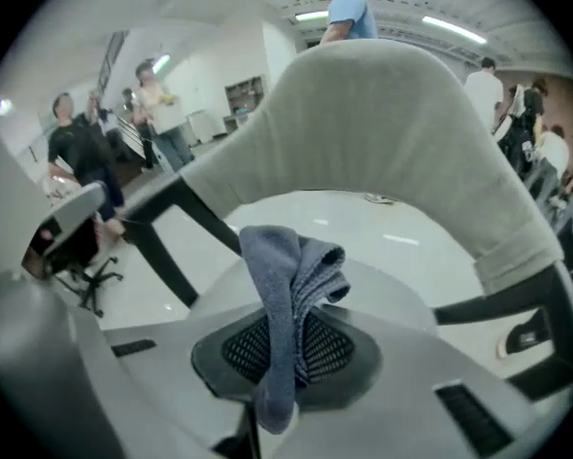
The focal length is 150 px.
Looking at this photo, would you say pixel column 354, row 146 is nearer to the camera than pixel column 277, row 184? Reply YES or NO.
YES.
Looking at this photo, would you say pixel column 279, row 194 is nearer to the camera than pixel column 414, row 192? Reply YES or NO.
NO.
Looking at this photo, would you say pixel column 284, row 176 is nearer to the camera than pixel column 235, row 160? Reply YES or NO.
NO.
